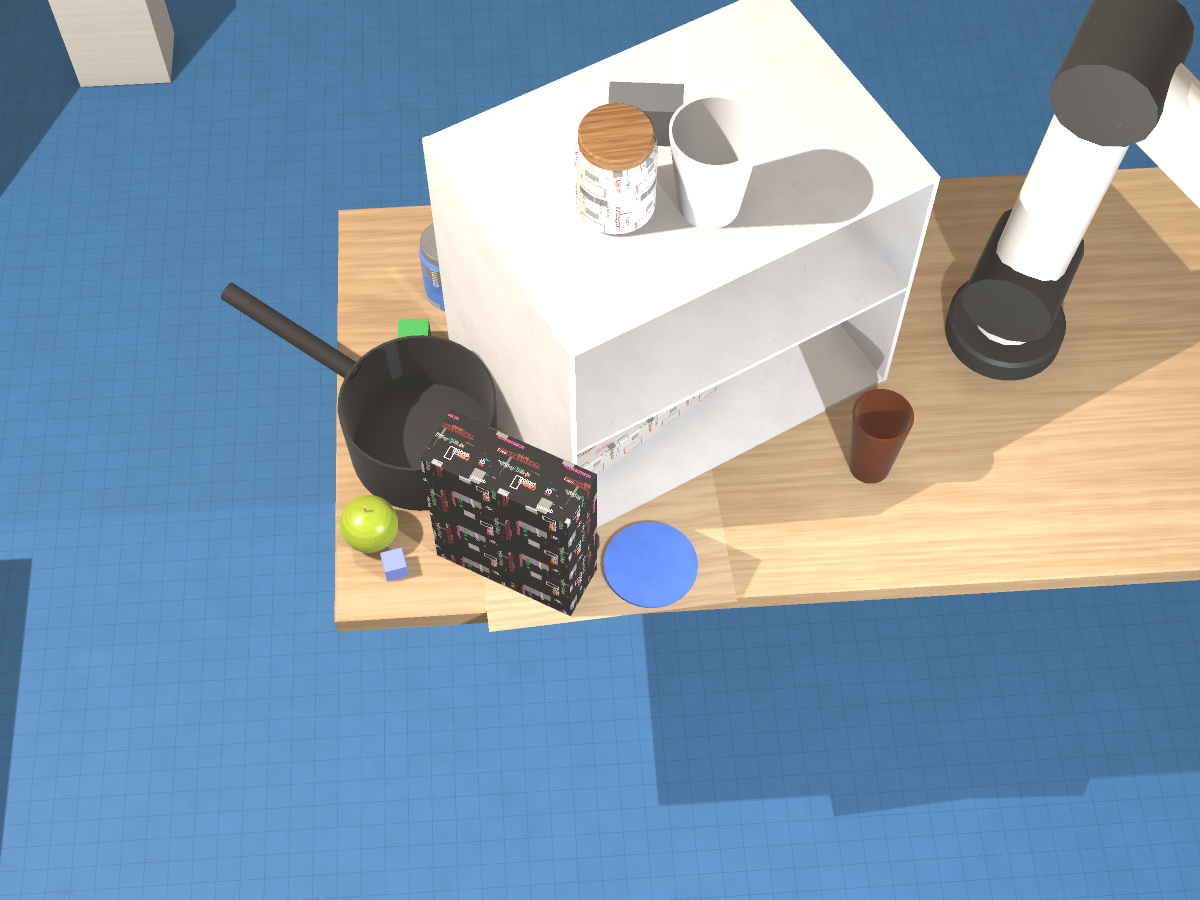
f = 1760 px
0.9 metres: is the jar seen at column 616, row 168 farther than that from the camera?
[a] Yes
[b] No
[a]
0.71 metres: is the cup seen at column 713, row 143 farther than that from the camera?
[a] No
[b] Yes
[b]
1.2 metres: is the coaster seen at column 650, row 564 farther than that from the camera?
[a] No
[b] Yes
[b]
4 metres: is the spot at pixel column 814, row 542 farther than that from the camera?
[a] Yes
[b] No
[b]
